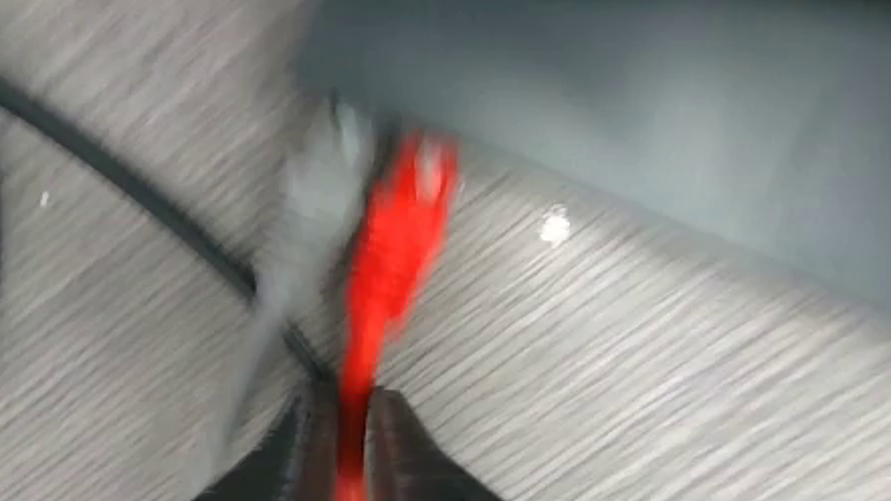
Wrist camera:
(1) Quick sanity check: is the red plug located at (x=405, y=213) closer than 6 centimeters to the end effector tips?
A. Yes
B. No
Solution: A
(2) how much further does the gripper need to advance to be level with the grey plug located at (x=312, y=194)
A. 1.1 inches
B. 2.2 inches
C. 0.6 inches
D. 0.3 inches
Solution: A
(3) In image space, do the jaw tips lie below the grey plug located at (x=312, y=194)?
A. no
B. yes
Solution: B
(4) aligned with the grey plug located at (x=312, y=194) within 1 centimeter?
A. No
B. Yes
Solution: A
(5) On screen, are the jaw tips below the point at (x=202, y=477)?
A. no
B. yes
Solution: A
